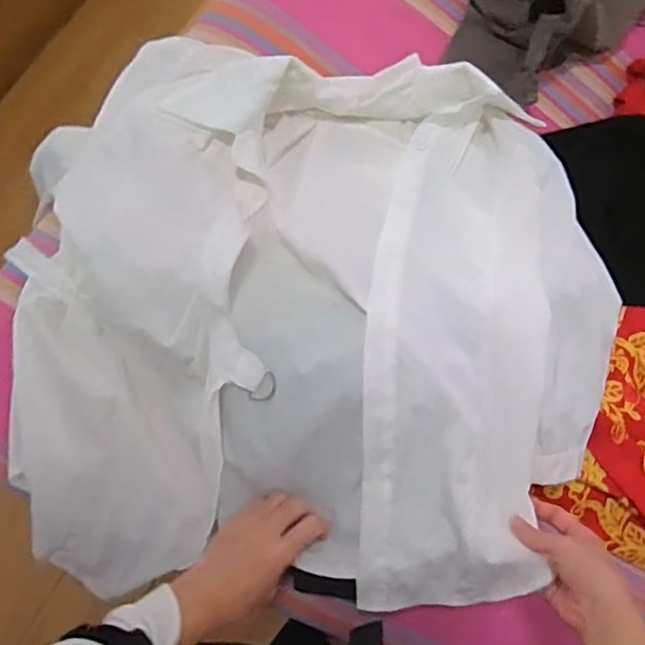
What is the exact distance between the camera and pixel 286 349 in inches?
21.74

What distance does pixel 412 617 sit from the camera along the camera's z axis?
0.71 metres

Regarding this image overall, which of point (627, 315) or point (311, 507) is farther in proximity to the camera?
point (627, 315)

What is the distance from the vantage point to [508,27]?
714 millimetres

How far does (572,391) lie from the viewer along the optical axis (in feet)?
1.90

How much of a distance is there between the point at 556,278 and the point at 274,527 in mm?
357

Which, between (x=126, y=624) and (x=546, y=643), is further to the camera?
(x=546, y=643)

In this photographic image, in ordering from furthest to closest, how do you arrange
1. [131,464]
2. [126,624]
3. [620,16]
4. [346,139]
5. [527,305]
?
[620,16], [346,139], [131,464], [527,305], [126,624]

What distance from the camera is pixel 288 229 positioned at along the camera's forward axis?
0.62m

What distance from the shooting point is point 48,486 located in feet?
1.95

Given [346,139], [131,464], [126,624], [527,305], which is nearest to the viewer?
[126,624]

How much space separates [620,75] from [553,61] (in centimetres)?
9.7

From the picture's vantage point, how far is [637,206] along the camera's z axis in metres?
0.74

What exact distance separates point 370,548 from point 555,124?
576 mm

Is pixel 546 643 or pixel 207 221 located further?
pixel 546 643

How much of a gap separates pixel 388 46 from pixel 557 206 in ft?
1.03

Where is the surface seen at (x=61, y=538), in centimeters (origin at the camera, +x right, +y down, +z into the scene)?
(-24.7, 21.2, 61.6)

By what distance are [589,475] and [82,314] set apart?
1.877ft

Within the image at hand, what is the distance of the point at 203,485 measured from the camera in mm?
595

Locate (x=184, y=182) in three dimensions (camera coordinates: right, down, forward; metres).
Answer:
(-0.125, -0.132, 0.593)

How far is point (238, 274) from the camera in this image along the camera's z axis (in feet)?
1.97

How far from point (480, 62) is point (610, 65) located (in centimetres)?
19.8

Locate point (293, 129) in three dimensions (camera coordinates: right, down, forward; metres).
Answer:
(-0.025, -0.209, 0.666)
